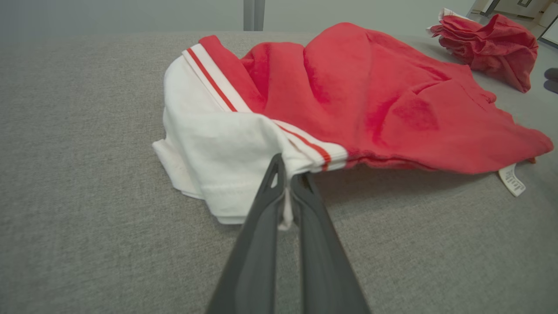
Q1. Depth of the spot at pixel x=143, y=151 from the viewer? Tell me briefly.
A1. Its depth is about 14.4cm.

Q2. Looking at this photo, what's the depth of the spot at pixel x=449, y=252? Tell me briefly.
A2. Close to 13.7cm.

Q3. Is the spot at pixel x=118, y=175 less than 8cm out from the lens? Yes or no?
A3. No.

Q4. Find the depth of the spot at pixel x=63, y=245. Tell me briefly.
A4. It's about 10.3cm away.

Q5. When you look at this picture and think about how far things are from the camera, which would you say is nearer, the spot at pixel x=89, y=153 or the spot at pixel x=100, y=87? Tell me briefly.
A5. The spot at pixel x=89, y=153.

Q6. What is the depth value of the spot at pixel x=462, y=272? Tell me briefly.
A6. Its depth is about 13.3cm.

